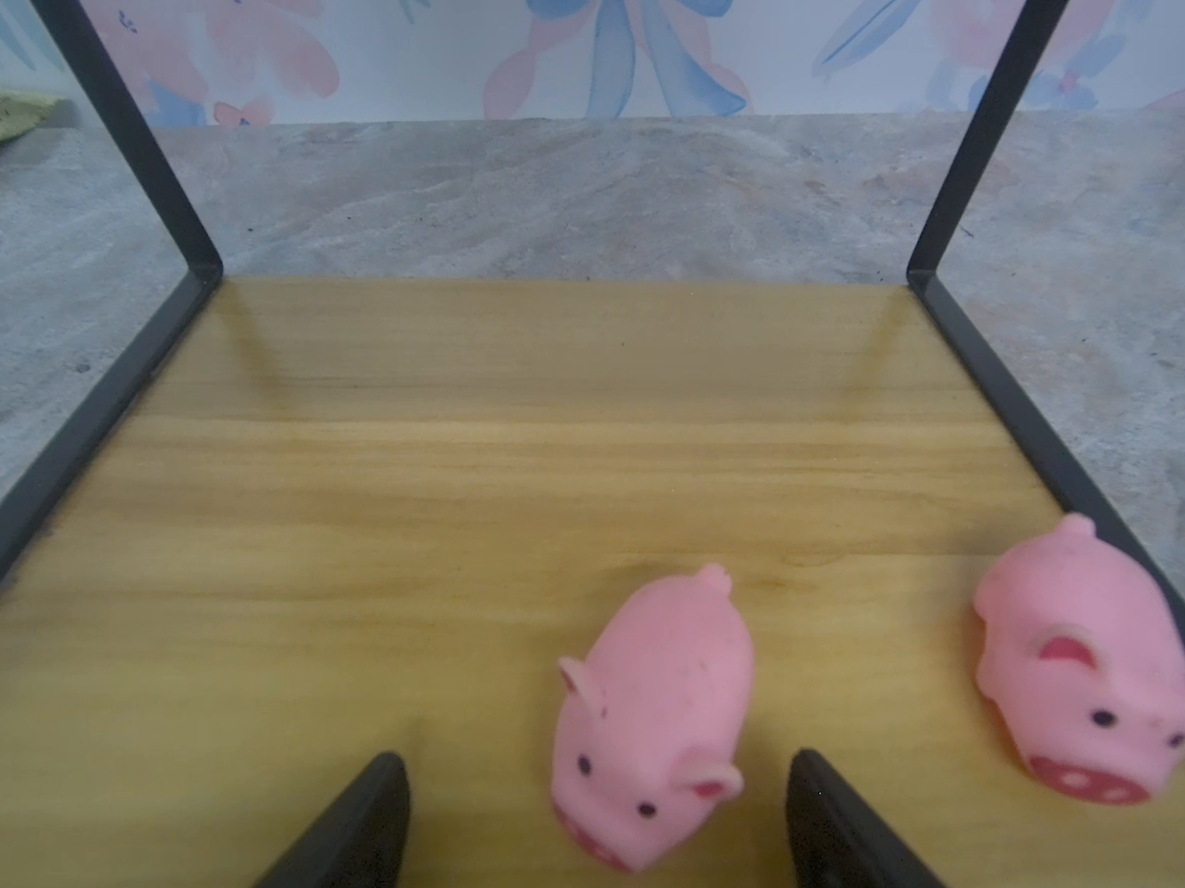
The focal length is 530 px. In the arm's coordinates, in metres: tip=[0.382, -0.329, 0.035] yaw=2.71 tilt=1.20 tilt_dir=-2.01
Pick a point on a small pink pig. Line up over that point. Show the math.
Small pink pig: pixel (664, 679)
Spot straight below the gripper: (594, 780)
Error right in the picture ≈ 0.011 m
Error up in the picture ≈ 0.009 m
Picture right, in the arm's axes = (cos(yaw), sin(yaw)) = (cos(2.71), sin(2.71)) = (-0.908, 0.418)
Picture up, in the arm's axes = (-sin(yaw), cos(yaw)) = (-0.418, -0.908)
Move = error right × picture right + error up × picture up = 0.011 × (-0.908, 0.418) + 0.009 × (-0.418, -0.908) = (-0.014, -0.004) m
New position = tip + move = (0.382, -0.329) + (-0.014, -0.004) = (0.368, -0.333) m
Length of the move = √((-0.014)² + (-0.004)²) = 0.015 m
Lined up before moving (within 0.02 m)? 0.015 < 0.02, so yes
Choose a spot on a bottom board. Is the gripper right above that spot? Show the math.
Bottom board: pixel (388, 491)
Spot straight below the gripper: (594, 780)
Error right in the picture ≈ -0.056 m
Error up in the picture ≈ 0.068 m
Picture right, in the arm's axes = (cos(yaw), sin(yaw)) = (cos(2.71), sin(2.71)) = (-0.908, 0.418)
Picture up, in the arm's axes = (-sin(yaw), cos(yaw)) = (-0.418, -0.908)
Move = error right × picture right + error up × picture up = -0.056 × (-0.908, 0.418) + 0.068 × (-0.418, -0.908) = (0.022, -0.085) m
New position = tip + move = (0.382, -0.329) + (0.022, -0.085) = (0.404, -0.414) m
Length of the move = √(0.022² + (-0.085)²) = 0.088 m
Lined up (within 0.02 m)? 0.088 ≥ 0.02, so no
